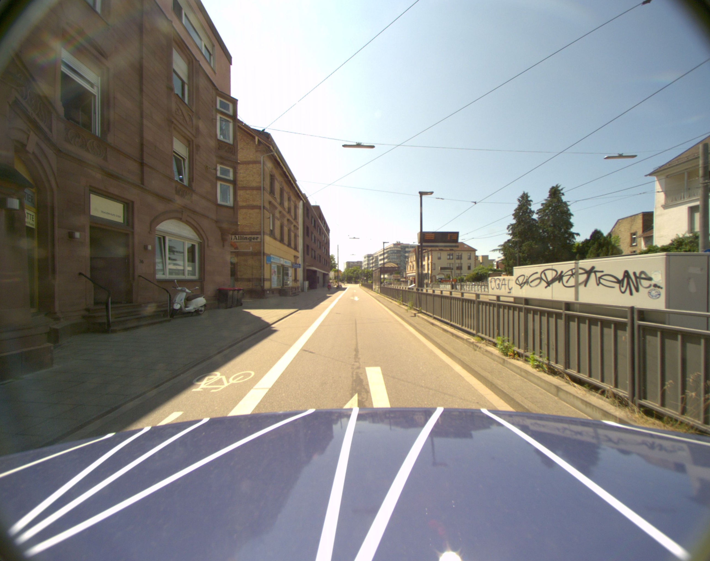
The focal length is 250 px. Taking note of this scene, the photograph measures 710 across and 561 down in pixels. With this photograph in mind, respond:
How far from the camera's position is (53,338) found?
17.6ft

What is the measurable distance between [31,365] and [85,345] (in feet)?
8.23

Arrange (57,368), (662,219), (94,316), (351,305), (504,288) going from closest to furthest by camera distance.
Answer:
(504,288), (57,368), (94,316), (351,305), (662,219)

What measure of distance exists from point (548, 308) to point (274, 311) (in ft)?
40.0

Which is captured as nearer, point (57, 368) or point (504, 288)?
point (504, 288)

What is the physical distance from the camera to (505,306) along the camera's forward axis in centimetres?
409

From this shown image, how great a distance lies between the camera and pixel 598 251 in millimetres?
35032

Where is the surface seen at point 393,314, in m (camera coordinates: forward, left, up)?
(11.23, -1.68, -1.42)

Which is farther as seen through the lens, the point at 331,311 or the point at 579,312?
the point at 331,311

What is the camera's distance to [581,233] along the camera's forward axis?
38228 millimetres

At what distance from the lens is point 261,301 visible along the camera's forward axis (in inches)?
754

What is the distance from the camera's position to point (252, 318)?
418 inches

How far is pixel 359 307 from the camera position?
15188 millimetres

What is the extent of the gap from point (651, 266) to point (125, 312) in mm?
33612

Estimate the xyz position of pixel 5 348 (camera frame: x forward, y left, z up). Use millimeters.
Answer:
(3634, 5110, -954)

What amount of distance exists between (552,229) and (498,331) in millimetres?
45276

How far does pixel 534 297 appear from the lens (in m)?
3.48

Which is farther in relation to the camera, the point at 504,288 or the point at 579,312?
the point at 504,288

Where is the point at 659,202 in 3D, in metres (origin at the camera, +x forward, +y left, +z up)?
(20.15, -24.48, 6.57)

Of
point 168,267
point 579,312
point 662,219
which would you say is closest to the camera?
point 579,312

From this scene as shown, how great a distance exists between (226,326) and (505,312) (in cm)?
847

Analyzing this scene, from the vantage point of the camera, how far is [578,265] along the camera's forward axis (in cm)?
3662

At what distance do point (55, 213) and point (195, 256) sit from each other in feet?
19.0
